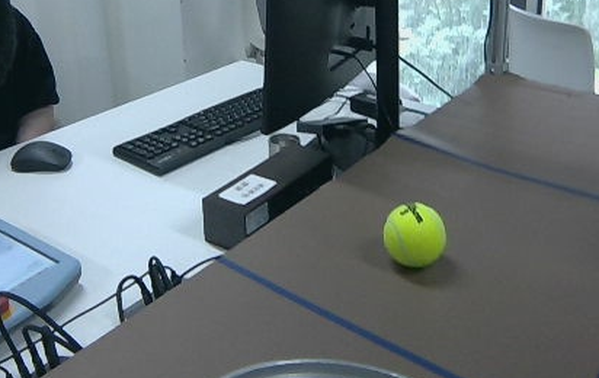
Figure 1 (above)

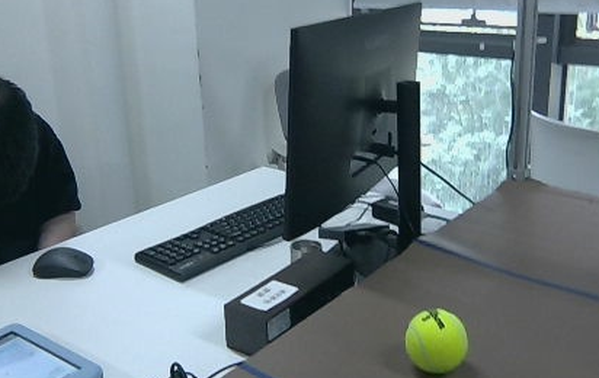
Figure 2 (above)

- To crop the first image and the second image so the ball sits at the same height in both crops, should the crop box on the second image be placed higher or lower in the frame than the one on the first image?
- lower
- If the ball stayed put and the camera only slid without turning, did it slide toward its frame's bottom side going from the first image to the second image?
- no
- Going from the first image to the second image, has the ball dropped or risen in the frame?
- dropped
